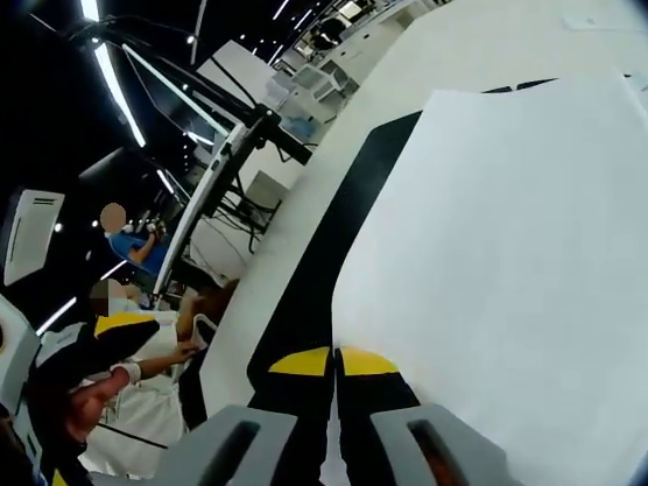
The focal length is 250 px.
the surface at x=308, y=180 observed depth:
369 millimetres
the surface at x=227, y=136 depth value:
287 millimetres
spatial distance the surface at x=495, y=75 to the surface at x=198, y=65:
5112 millimetres
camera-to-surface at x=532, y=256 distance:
78 millimetres
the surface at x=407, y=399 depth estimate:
69 millimetres
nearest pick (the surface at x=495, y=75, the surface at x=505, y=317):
The surface at x=505, y=317
